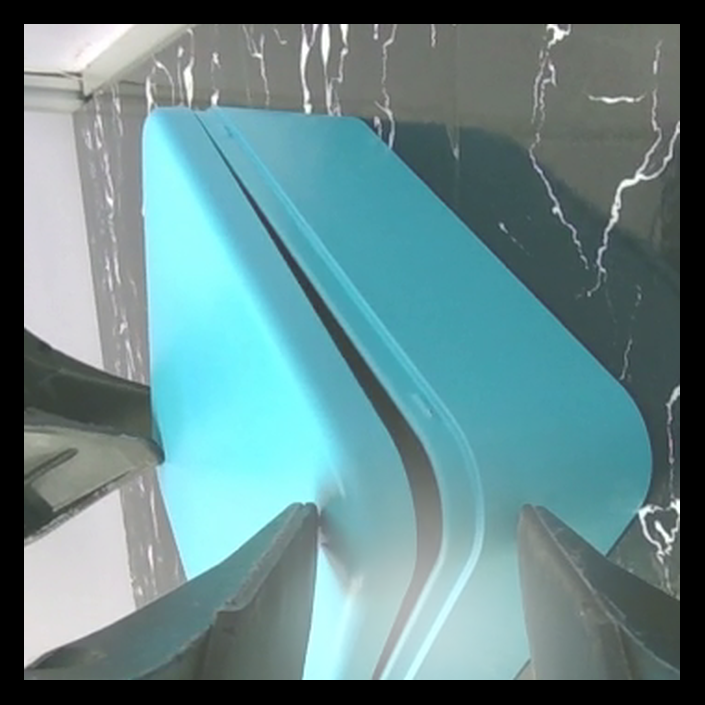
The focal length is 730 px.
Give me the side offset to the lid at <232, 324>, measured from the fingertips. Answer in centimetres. Left 4.8 cm.
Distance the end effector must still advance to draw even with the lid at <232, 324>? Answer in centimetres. 5.9 cm.
